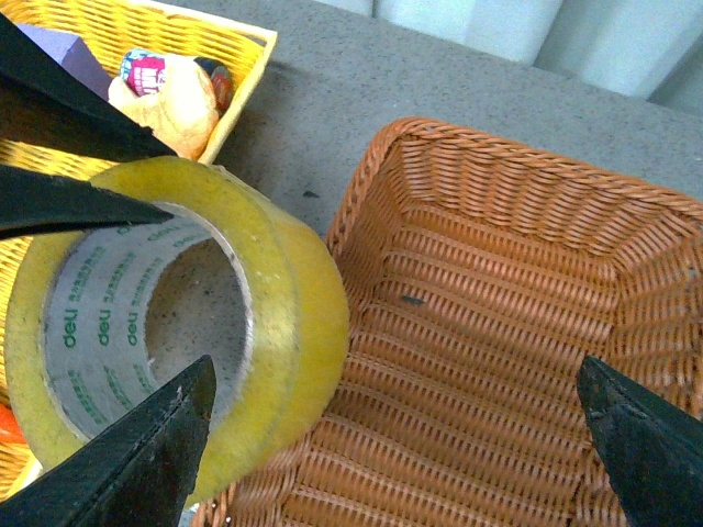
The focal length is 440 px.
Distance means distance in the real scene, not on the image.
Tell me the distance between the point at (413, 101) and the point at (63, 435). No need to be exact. roughly 37 cm
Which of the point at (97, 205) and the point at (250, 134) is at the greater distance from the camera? the point at (250, 134)
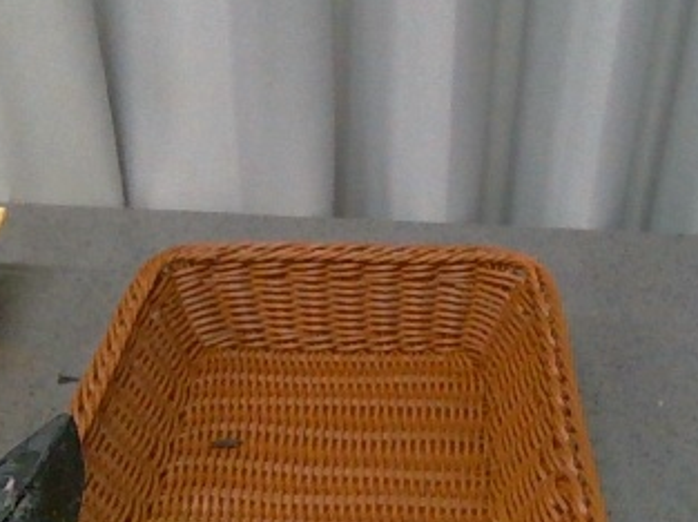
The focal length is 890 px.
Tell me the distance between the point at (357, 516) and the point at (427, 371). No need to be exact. roughly 12 cm
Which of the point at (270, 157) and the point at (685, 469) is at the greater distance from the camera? the point at (270, 157)
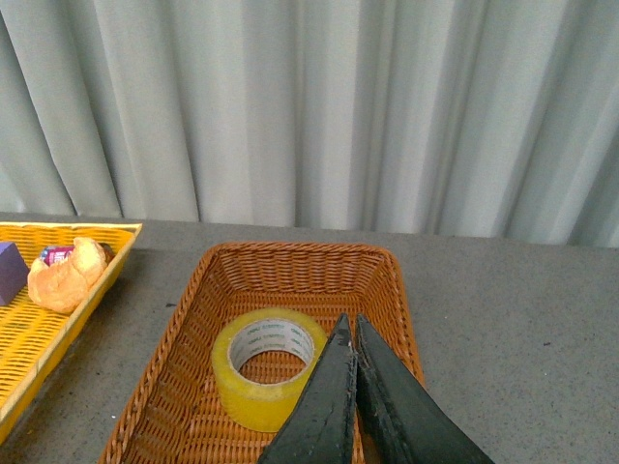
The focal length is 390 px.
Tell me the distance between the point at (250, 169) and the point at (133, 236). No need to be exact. roughly 20 cm
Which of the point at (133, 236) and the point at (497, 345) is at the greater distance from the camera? the point at (133, 236)
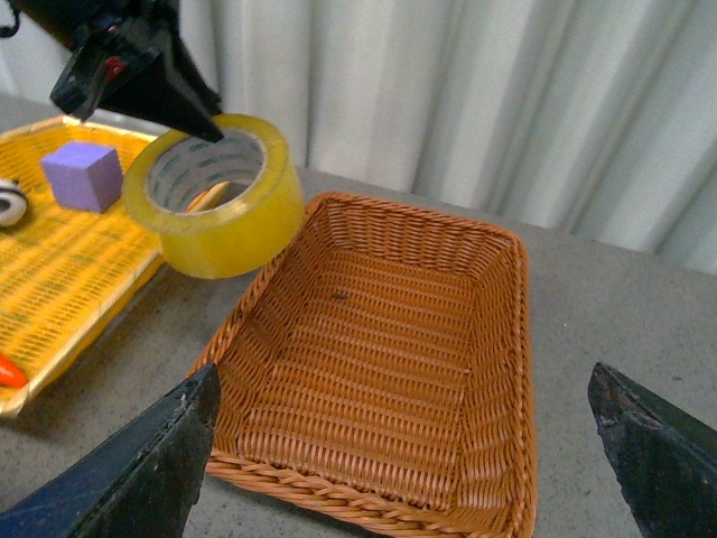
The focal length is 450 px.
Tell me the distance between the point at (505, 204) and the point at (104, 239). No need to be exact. roughly 55 cm
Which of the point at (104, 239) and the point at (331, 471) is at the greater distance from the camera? the point at (104, 239)
